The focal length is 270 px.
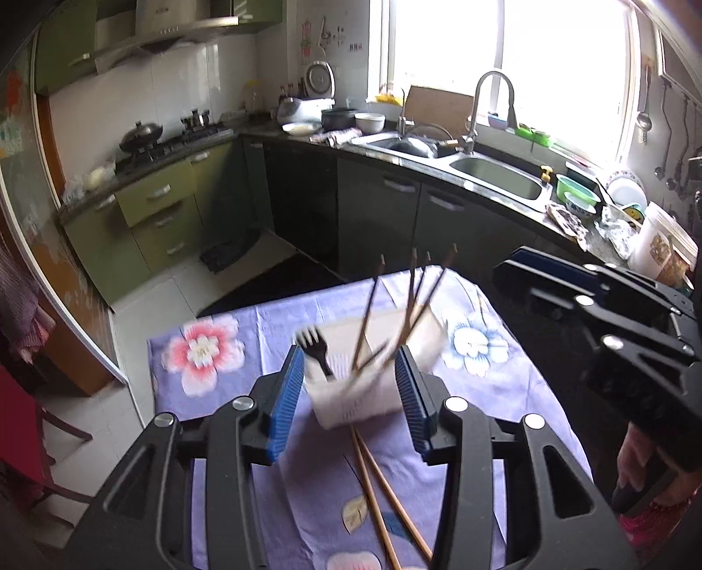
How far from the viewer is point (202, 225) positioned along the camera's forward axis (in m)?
1.631

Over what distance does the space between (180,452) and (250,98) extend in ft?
8.258

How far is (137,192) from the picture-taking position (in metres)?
1.080

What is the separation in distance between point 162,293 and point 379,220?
1487 millimetres

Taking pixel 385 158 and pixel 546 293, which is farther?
pixel 385 158

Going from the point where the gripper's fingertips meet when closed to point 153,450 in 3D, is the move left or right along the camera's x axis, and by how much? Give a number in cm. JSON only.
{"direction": "left", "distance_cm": 5.8}

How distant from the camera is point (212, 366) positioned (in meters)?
0.395

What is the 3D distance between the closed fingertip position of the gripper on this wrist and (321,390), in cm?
11.5

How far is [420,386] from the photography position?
9.2cm

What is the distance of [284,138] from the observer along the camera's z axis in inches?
46.92

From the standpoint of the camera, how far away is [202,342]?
0.429 meters

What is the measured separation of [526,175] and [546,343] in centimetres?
70.4

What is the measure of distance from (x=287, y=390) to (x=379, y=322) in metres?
0.192

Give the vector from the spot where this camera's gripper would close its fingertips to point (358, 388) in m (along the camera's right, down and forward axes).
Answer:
(0.009, 0.062, 0.115)

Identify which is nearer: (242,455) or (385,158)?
(242,455)

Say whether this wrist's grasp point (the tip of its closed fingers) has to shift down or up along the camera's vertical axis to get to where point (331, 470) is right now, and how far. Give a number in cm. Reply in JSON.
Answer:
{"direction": "down", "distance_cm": 20.0}

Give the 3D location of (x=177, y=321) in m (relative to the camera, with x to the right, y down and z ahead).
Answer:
(-1.021, 0.202, 1.370)

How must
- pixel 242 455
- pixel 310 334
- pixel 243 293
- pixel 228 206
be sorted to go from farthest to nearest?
pixel 228 206, pixel 243 293, pixel 310 334, pixel 242 455

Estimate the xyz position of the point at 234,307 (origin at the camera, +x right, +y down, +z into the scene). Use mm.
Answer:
(-656, 117, 1461)

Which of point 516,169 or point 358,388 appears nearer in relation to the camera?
point 358,388

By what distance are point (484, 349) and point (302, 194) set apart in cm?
123.1

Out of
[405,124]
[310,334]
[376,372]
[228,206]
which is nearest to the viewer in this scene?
[376,372]

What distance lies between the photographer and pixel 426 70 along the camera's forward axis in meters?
1.135

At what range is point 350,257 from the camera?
137.3cm

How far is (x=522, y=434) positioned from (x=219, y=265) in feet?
6.278

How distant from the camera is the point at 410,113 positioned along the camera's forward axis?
1.191 meters

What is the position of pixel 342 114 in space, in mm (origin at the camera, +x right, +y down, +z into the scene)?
(-34, -870, 1161)
